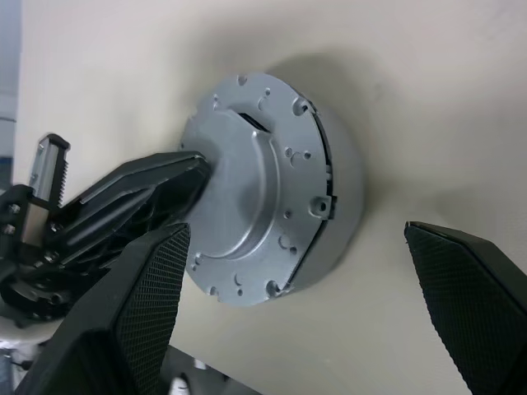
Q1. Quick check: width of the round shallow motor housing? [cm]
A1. 6.3 centimeters

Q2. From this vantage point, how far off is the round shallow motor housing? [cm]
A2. 11.9 centimeters

